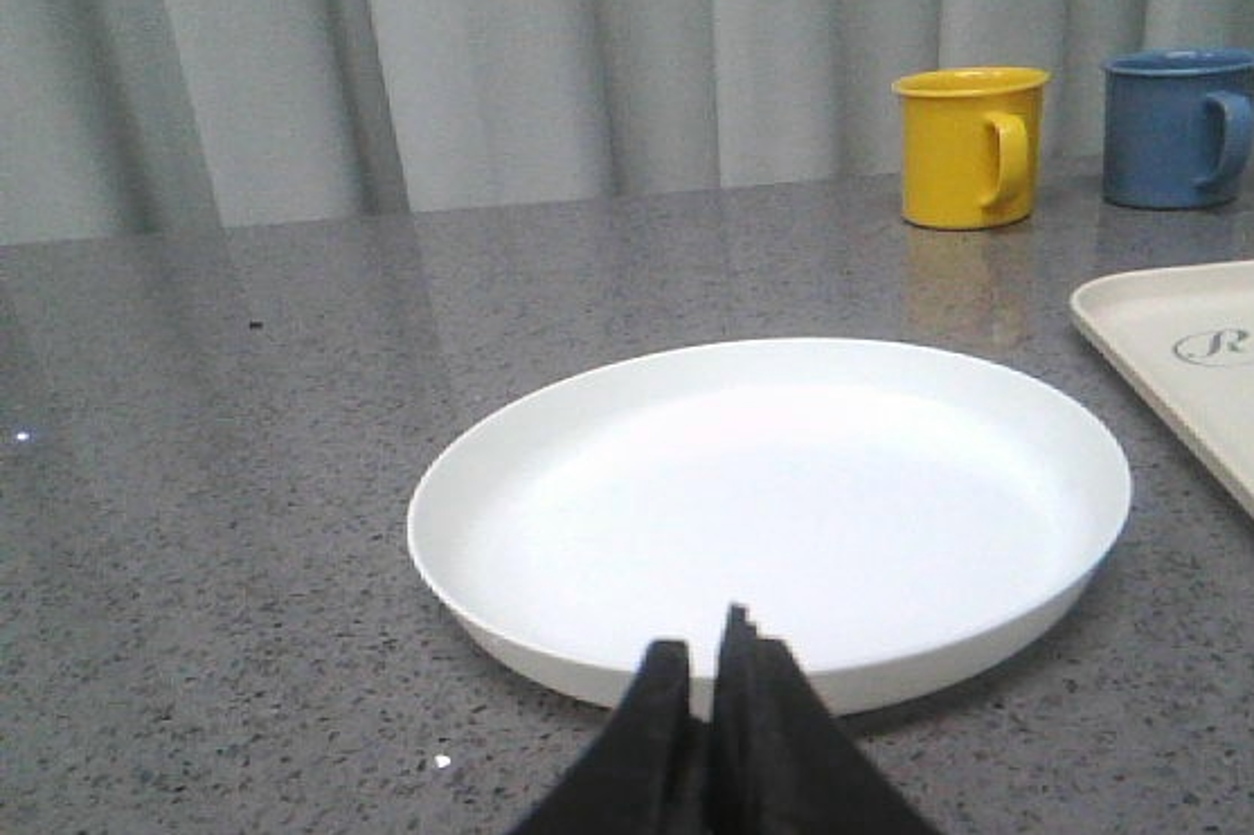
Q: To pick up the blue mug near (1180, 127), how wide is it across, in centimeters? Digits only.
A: 7.3
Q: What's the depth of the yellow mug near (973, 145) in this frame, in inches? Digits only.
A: 21.1
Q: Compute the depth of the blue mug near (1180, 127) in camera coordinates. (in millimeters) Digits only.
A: 539
